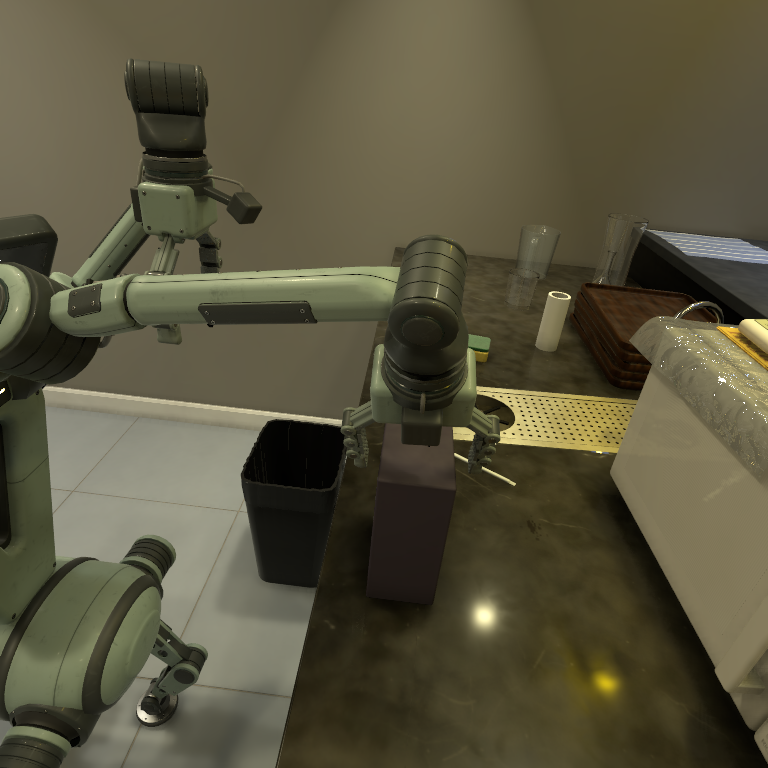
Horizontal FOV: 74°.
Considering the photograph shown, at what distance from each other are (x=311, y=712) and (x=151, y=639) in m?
0.57

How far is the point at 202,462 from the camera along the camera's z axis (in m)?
2.03

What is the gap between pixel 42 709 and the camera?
0.75m

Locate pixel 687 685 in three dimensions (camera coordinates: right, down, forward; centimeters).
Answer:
(30.1, 29.9, 50.8)

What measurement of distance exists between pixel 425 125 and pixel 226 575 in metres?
1.53

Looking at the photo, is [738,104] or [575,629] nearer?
[575,629]

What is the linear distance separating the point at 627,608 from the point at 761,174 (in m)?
1.64

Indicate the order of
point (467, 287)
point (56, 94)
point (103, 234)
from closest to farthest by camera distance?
point (467, 287) < point (56, 94) < point (103, 234)

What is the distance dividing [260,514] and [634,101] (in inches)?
63.96

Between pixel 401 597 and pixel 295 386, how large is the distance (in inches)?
64.10

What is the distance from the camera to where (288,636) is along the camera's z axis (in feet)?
4.69

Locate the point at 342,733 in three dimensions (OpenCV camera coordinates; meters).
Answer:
(-0.036, 0.303, 0.445)

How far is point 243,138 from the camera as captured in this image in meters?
1.67

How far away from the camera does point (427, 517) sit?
19.53 inches

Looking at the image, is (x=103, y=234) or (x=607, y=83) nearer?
(x=607, y=83)

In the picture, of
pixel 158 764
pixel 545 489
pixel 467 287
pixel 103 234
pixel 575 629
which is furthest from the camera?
pixel 103 234

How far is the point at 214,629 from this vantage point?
4.689ft

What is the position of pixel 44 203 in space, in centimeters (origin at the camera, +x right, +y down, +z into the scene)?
(-121.1, -64.4, 182.6)

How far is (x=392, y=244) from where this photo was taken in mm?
1799

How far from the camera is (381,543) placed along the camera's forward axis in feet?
1.70

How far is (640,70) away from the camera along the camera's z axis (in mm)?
1490

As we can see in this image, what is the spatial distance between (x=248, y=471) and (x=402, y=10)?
1380 mm

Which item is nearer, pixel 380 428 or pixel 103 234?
pixel 380 428
